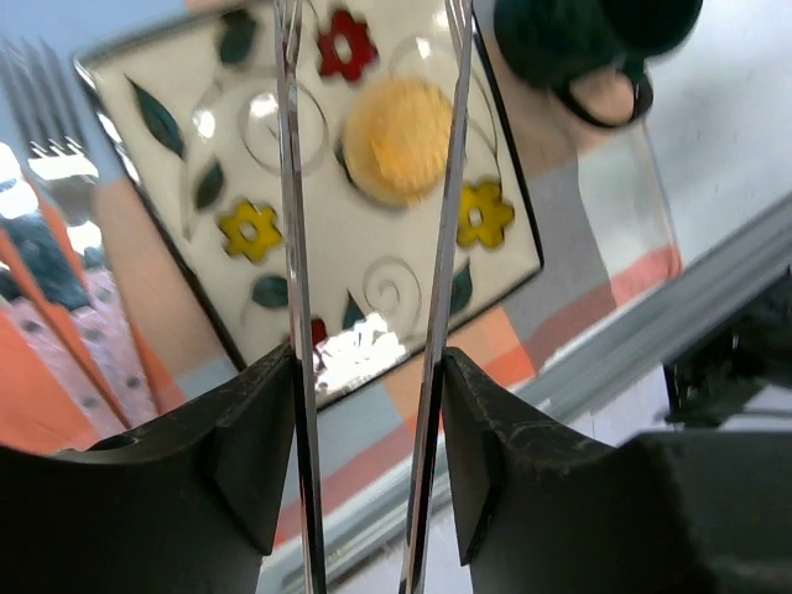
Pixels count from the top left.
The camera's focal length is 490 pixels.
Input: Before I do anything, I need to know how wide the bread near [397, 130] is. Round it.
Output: The true width of the bread near [397, 130] is 0.06 m.
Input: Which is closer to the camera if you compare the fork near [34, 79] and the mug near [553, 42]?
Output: The nearer to the camera, of the fork near [34, 79] and the mug near [553, 42], is the fork.
